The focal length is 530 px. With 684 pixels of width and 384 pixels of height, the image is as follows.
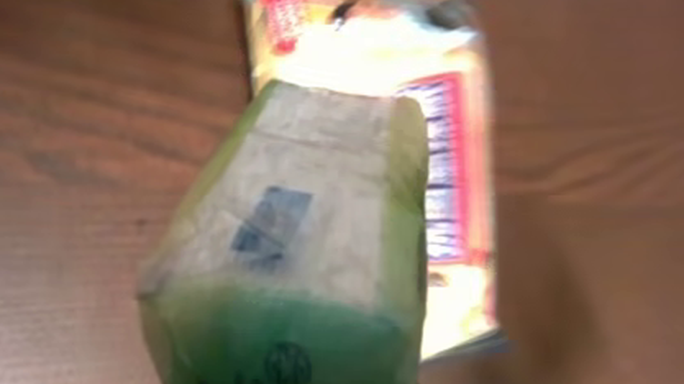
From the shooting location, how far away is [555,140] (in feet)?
1.360

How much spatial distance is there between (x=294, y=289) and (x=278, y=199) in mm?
15

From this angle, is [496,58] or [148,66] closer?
[148,66]

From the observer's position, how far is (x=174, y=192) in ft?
0.791

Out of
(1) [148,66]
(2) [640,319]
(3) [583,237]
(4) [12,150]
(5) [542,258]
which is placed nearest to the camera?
(4) [12,150]

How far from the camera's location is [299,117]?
87 mm

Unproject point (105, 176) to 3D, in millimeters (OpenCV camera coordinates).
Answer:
(-102, -7, 222)

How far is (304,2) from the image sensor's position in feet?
0.716

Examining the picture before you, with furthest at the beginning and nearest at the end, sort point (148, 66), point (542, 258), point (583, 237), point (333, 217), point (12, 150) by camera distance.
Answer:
point (583, 237), point (542, 258), point (148, 66), point (12, 150), point (333, 217)

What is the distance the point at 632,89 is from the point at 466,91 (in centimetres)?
31.4

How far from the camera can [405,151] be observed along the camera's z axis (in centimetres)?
8.3

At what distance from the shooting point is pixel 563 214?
0.430m

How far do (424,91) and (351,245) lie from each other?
0.176m

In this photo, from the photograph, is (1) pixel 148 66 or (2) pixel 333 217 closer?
(2) pixel 333 217

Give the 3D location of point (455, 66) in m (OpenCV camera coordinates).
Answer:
(0.048, -0.054, 0.232)

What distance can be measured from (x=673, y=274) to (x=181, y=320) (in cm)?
60.1

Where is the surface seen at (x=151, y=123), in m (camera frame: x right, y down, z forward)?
(-0.086, -0.031, 0.232)

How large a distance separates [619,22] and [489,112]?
6.97 inches

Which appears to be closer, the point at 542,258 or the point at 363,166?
the point at 363,166

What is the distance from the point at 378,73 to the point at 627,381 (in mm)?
437

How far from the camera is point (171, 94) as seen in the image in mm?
236

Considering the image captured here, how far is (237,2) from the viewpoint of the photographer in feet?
0.823

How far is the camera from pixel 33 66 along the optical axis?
0.659ft
